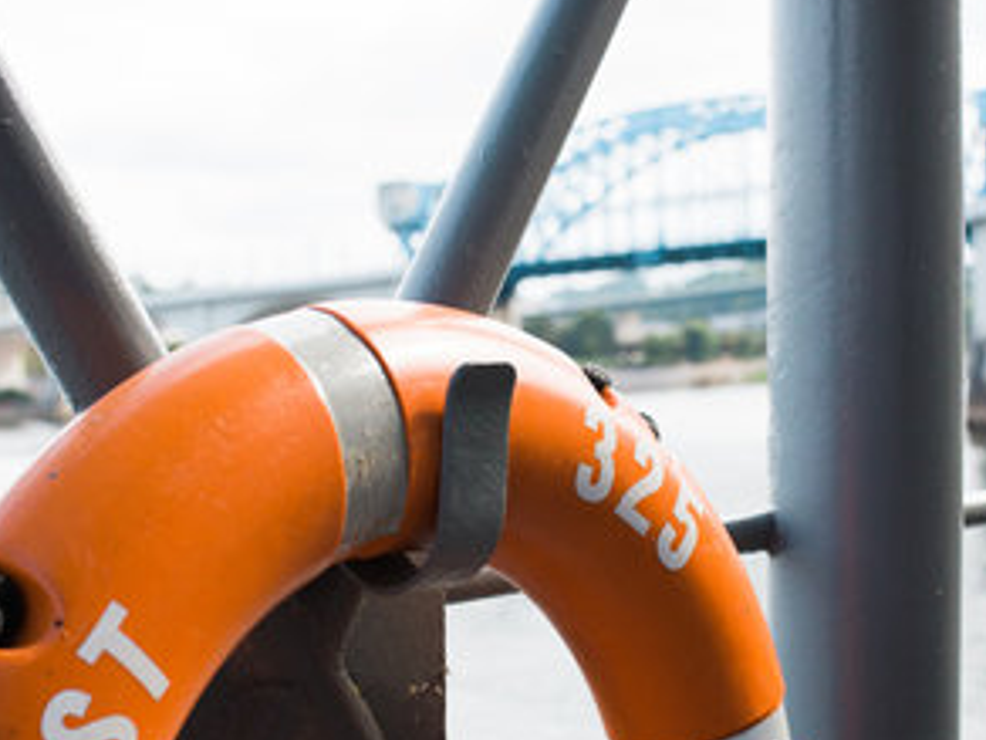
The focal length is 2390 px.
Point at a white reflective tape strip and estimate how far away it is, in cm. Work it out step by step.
Pixel: (352, 417)
Endpoints: (312, 312), (396, 528)
Size in the image = sqrt((396 - 312)^2 + (528 - 312)^2) = 232 px
Physical size ≈ 11.0 cm
Depth = focal length * physical size / size in the image = 2390 * 11.0 / 232 = 113.3 cm
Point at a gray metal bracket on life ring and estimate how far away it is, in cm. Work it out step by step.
Pixel: (460, 484)
Endpoints: (420, 586), (504, 363)
Size in the image = sqrt((504 - 420)^2 + (586 - 363)^2) = 238 px
Physical size ≈ 11.4 cm
Depth = focal length * physical size / size in the image = 2390 * 11.4 / 238 = 114.5 cm
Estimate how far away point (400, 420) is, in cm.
113.9
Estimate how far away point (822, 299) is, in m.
1.47
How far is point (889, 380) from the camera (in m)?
1.46
